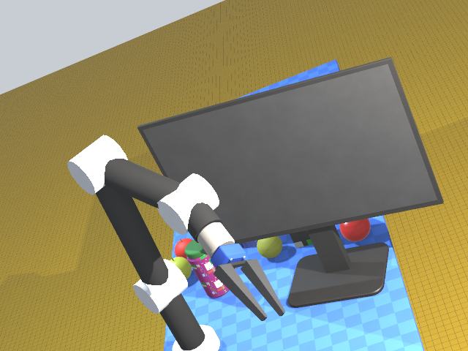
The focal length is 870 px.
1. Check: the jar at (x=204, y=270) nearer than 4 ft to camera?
No.
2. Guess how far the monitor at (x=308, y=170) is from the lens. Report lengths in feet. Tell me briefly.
Maybe 5.8 ft.
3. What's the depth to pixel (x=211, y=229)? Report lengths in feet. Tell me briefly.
5.1 ft from the camera.
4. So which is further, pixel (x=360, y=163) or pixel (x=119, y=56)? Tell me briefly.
Looks like pixel (x=119, y=56).
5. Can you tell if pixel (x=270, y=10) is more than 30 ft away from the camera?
No.
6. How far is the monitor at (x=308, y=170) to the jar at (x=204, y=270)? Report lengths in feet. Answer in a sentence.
I get 1.3 ft.
